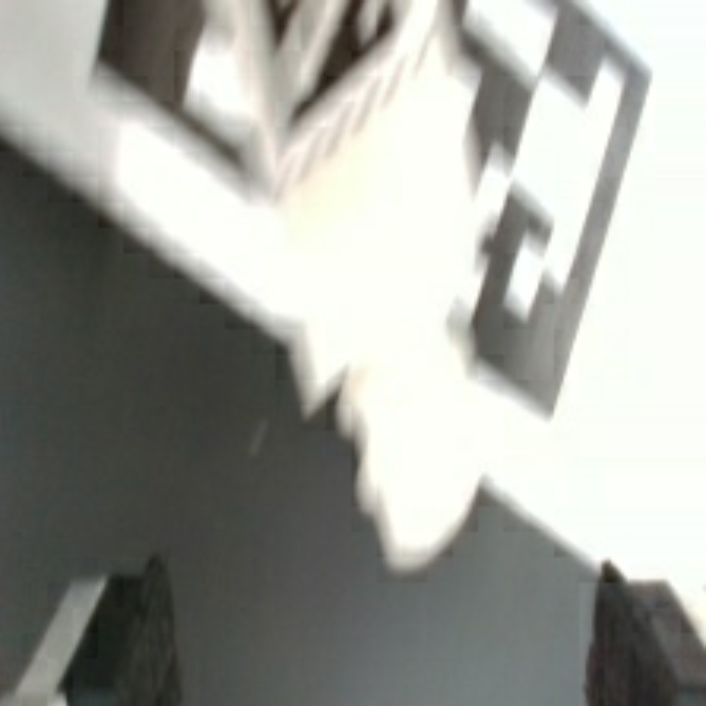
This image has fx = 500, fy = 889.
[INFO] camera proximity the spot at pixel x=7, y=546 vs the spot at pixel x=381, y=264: The spot at pixel x=381, y=264.
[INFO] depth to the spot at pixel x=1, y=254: 10 cm.
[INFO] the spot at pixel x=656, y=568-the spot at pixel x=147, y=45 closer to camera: The spot at pixel x=147, y=45.
